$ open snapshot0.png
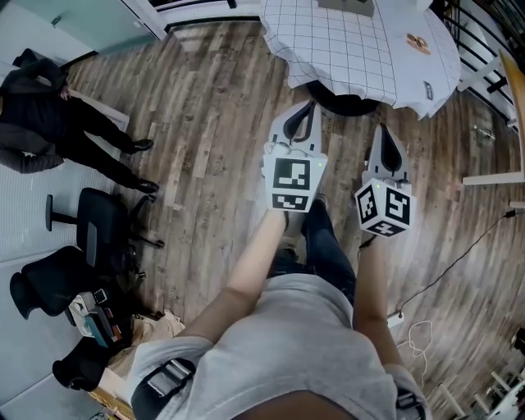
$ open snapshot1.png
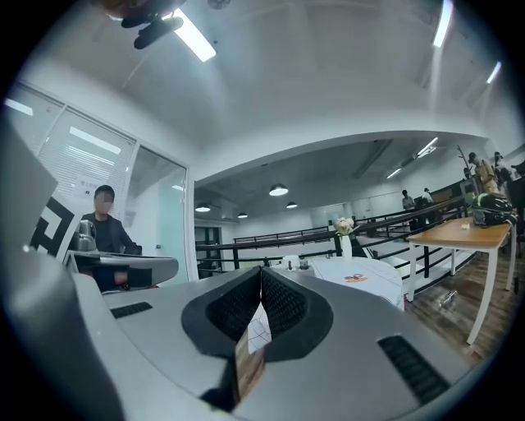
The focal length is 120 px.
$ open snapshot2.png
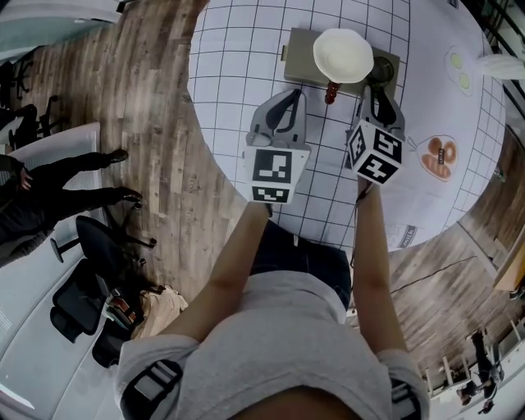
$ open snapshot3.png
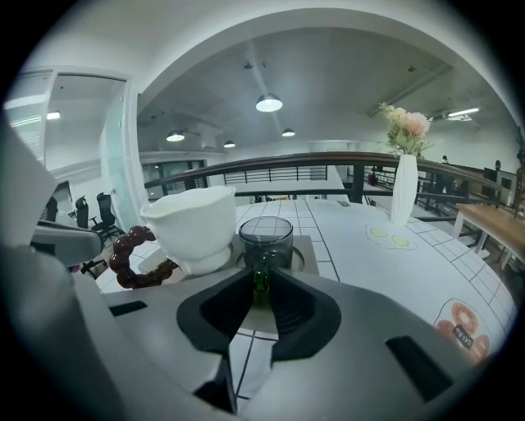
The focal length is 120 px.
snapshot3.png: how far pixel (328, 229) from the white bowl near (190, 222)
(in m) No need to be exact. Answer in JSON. {"estimate_m": 0.3}
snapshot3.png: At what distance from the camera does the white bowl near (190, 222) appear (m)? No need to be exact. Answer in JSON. {"estimate_m": 0.1}
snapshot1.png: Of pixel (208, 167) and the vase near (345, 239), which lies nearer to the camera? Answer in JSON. {"estimate": "vase near (345, 239)"}
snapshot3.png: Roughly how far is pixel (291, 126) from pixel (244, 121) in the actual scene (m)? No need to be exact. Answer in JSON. {"estimate_m": 1.8}
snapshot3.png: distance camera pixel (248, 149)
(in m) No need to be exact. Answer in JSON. {"estimate_m": 5.2}
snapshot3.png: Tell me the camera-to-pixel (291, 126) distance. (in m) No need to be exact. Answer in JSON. {"estimate_m": 4.2}
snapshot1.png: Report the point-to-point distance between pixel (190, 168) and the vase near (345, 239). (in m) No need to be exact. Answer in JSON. {"estimate_m": 2.4}
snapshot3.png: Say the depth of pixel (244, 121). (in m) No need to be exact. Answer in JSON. {"estimate_m": 4.1}
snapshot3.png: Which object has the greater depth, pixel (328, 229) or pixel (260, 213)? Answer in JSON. {"estimate": "pixel (260, 213)"}
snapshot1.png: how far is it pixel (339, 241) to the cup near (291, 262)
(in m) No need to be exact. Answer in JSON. {"estimate_m": 0.9}
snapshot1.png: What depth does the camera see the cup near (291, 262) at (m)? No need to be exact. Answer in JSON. {"estimate_m": 0.7}
